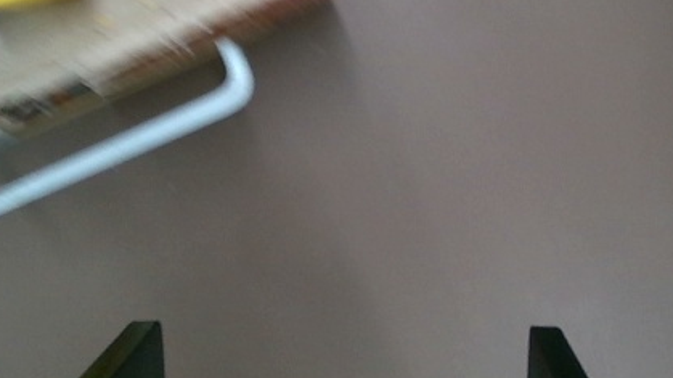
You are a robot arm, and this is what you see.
> Does the extended centerline of the gripper come within 4 centimetres of the white handle? Reply YES or NO.
NO.
> How far forward must the end effector still travel before its fingertips draw level with the white handle (cm)? Roughly is fine. Number only.
16
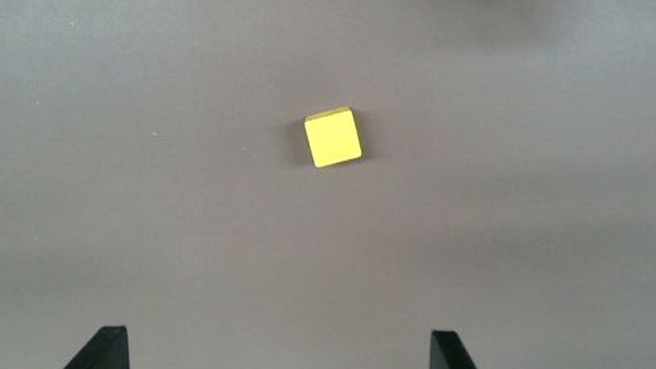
> How far forward must the end effector still travel before its fingertips draw level with the yellow block (cm)? Roughly is fine. Number only.
37
